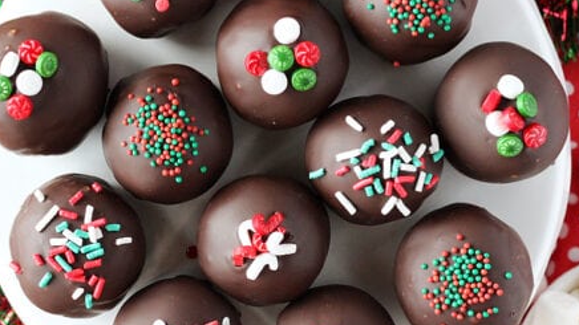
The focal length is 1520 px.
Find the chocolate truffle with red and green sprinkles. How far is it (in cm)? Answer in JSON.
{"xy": [40, 82], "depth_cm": 31.1}
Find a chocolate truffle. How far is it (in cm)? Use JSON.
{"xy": [462, 277], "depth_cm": 31.2}
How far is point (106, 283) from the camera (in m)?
0.320
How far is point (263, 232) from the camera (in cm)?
31.0
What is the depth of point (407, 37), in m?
0.315
